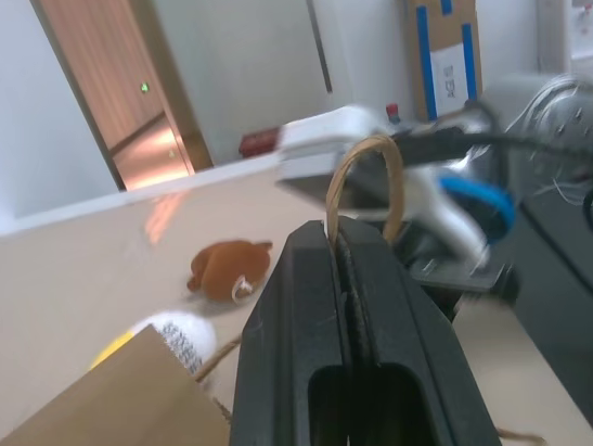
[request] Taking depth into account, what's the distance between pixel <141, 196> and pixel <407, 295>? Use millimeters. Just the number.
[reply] 799
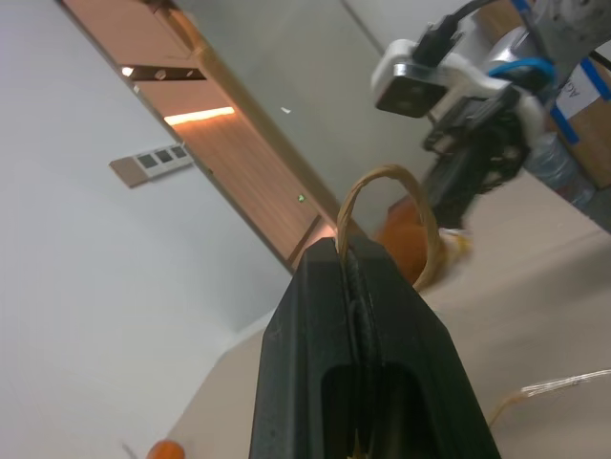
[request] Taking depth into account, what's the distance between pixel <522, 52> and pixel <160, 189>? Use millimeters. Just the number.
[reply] 1002
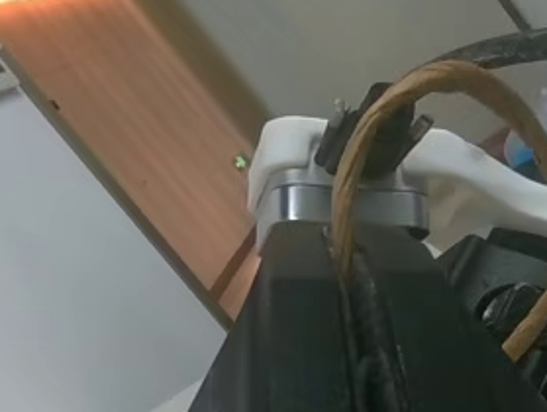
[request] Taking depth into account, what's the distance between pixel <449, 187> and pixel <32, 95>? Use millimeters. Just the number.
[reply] 1214
